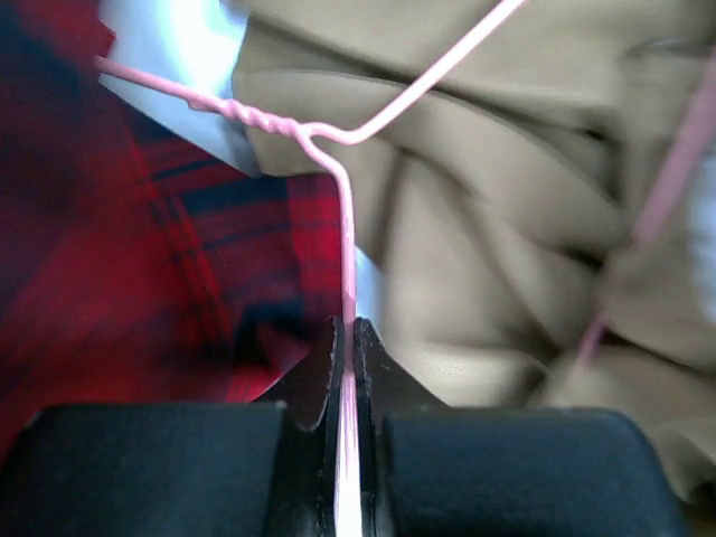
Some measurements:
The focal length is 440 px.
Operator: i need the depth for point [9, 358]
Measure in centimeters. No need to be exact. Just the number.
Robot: 16
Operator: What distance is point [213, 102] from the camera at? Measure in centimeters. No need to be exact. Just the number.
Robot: 19
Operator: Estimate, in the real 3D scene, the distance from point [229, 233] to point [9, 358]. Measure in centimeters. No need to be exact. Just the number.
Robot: 9
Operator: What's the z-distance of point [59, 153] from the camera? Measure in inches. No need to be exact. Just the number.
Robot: 7
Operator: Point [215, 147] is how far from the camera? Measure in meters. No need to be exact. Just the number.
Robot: 0.19
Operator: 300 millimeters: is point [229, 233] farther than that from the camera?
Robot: No.
